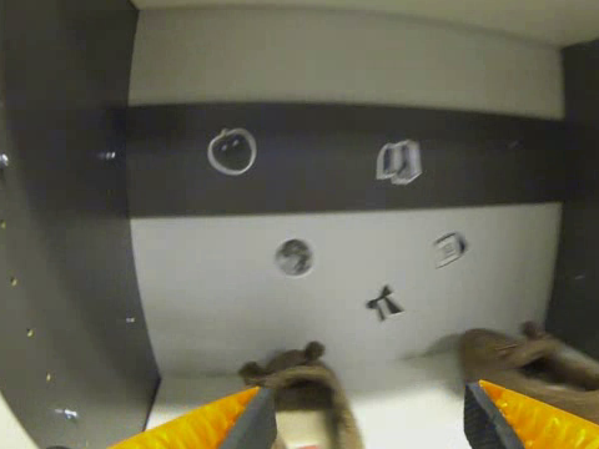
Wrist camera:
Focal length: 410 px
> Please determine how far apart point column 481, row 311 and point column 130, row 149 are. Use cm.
46.0 centimetres.
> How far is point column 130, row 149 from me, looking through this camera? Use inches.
14.9 inches.
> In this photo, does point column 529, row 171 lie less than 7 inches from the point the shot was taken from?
No.
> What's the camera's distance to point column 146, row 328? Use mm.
414 millimetres.
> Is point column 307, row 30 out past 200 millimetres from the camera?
Yes.
